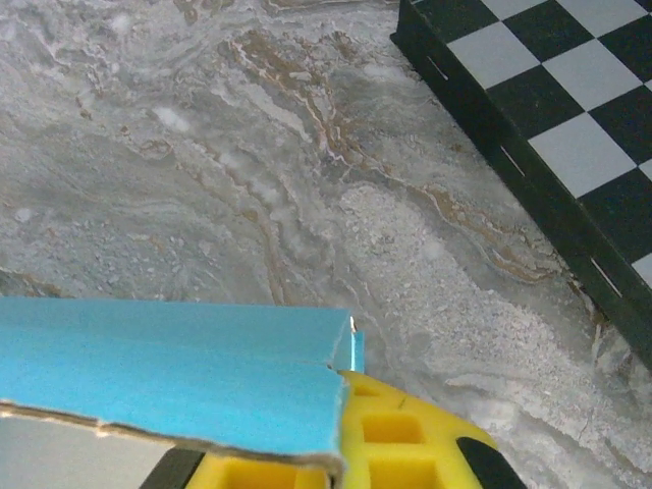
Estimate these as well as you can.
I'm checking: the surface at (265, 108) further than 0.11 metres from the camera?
yes
